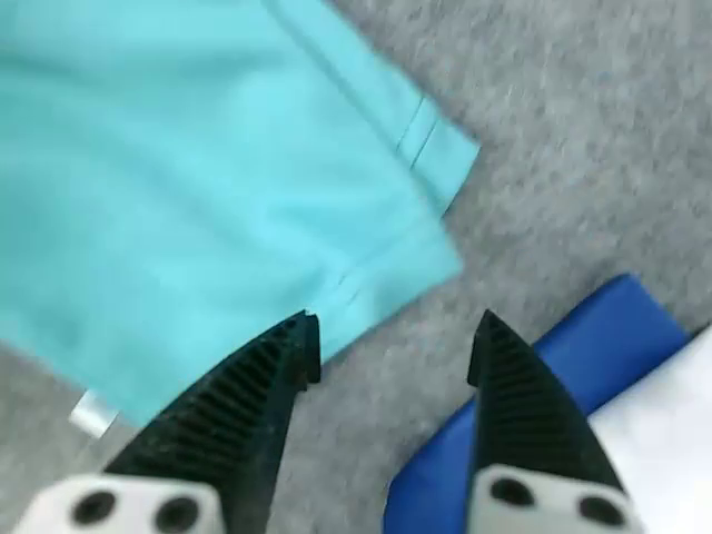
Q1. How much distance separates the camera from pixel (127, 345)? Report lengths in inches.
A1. 8.0 inches

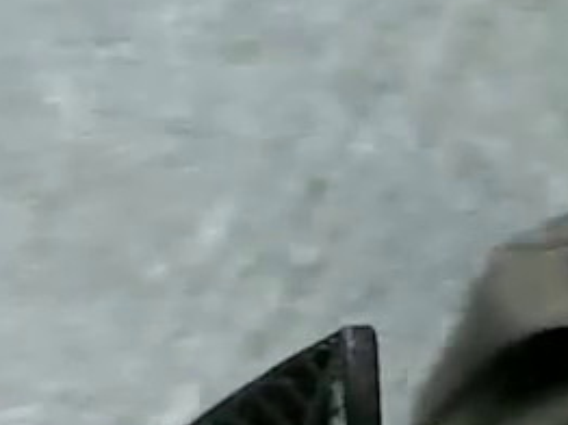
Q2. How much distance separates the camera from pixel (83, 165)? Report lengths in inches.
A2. 7.1 inches

